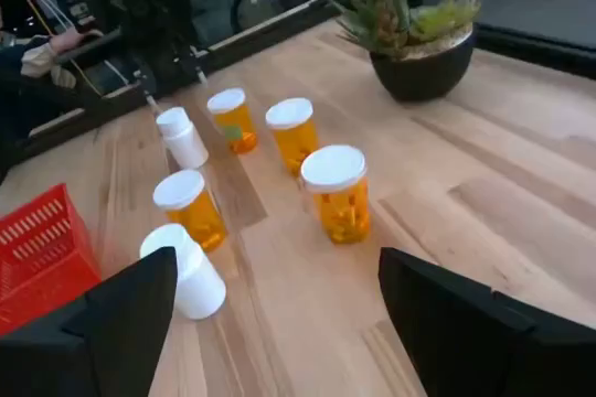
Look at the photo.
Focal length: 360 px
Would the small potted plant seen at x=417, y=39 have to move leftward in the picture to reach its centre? Yes.
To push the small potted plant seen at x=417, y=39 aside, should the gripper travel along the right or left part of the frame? Right.
